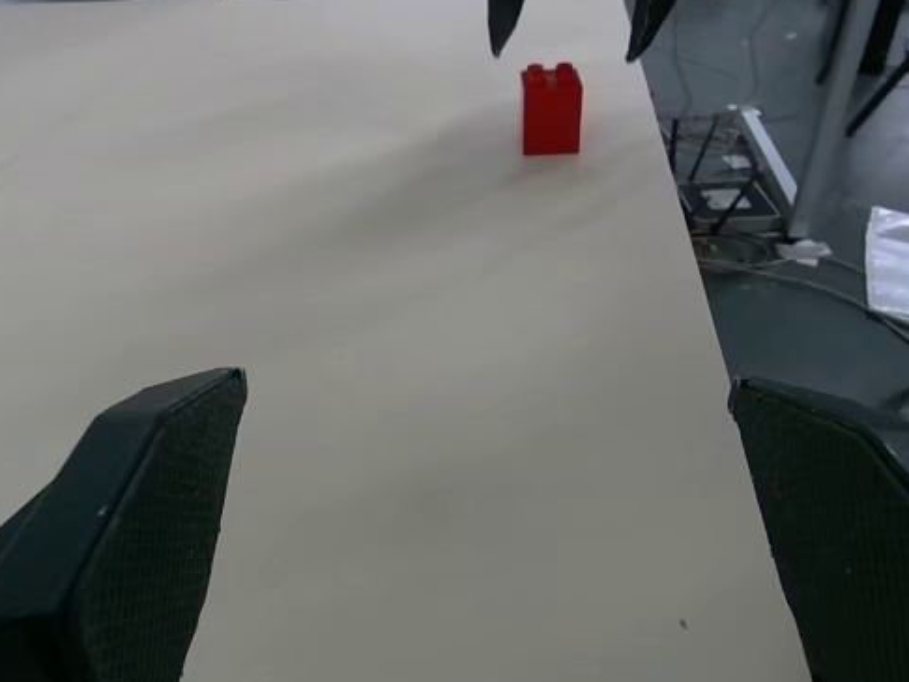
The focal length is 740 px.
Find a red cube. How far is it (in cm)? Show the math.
Location: (552, 92)
Edge pixels: (552, 70), (552, 154)
Span in pixels = 154 − 70 = 84 px
True span ≈ 4.2 cm
Distance = focal length × true span ÷ span in pixels = 740 × 4.2 ÷ 84 = 37.0 cm
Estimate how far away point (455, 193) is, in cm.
37.6
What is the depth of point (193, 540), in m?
0.080
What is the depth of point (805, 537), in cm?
8.4
